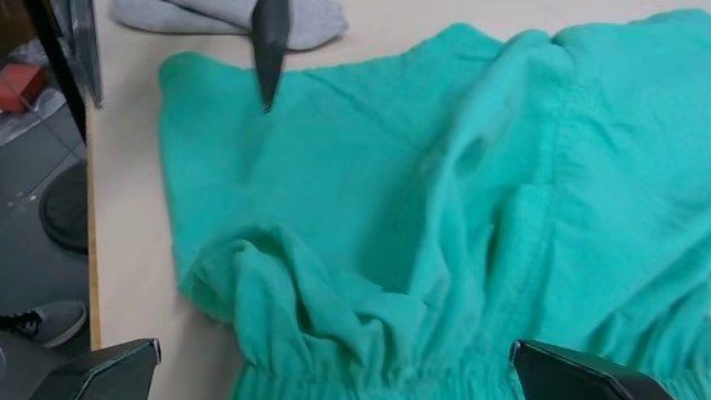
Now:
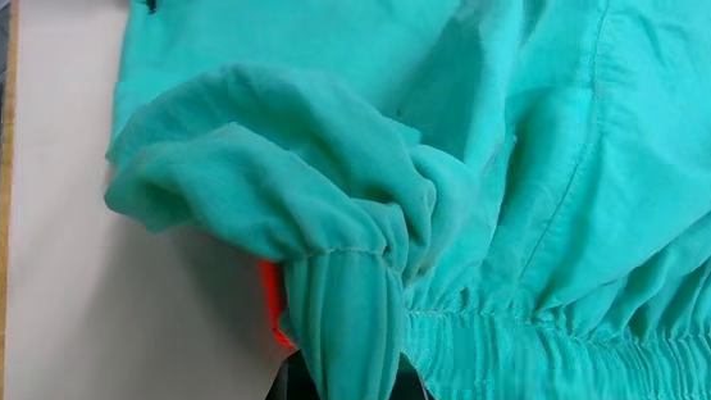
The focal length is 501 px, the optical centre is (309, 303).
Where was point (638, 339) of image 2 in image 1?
hidden
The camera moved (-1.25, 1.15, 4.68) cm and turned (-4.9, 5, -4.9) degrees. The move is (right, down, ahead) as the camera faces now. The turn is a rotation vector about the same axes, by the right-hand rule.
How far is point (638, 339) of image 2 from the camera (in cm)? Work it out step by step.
In image 1: hidden, so can't triangulate
Depth by eye ≈ 14.9 cm
